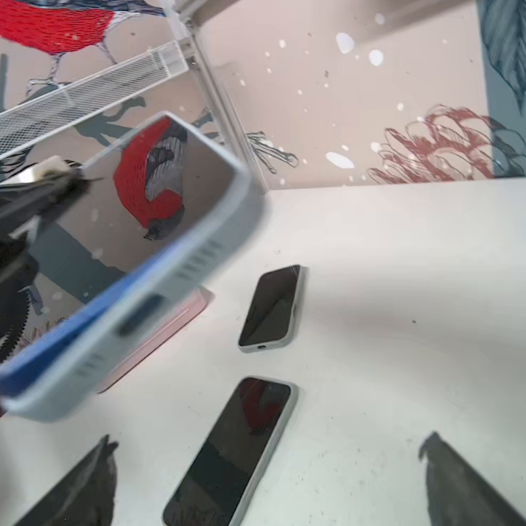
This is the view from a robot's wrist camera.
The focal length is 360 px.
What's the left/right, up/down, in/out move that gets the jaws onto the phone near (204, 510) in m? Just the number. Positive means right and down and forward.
(-0.058, 0.230, 0.120)
